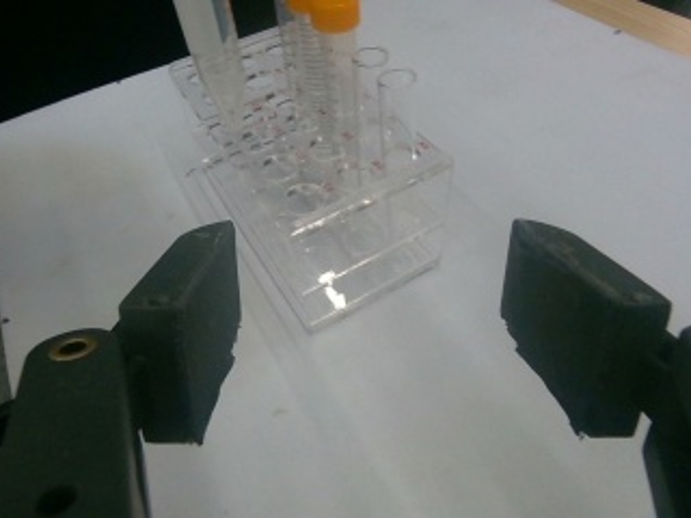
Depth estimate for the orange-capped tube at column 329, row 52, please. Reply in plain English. It's about 202 mm away.
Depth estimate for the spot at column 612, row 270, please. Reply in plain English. It's about 78 mm away.
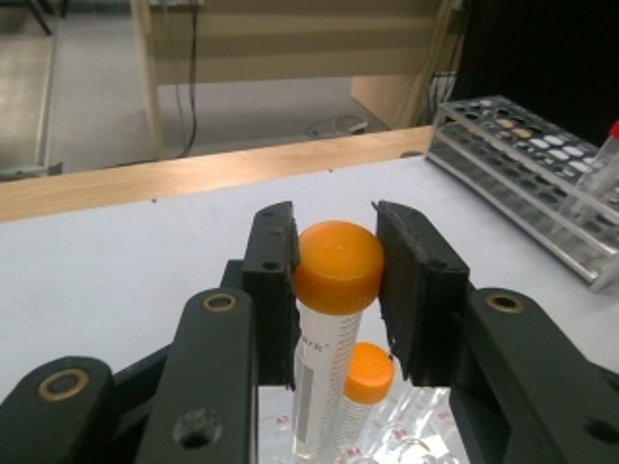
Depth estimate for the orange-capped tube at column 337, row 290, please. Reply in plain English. It's about 95 mm away.
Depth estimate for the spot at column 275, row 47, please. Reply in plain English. It's about 1540 mm away.
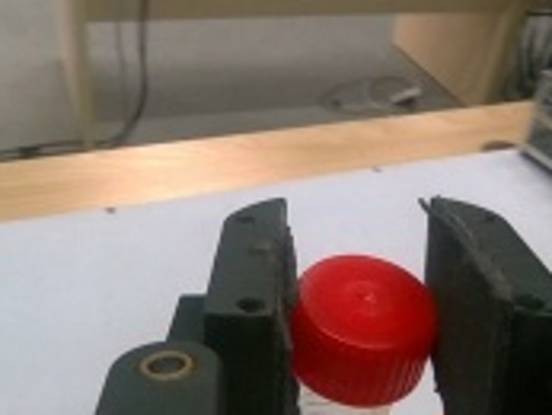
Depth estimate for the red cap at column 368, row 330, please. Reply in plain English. It's about 95 mm away.
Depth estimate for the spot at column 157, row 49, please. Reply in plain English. It's about 2309 mm away.
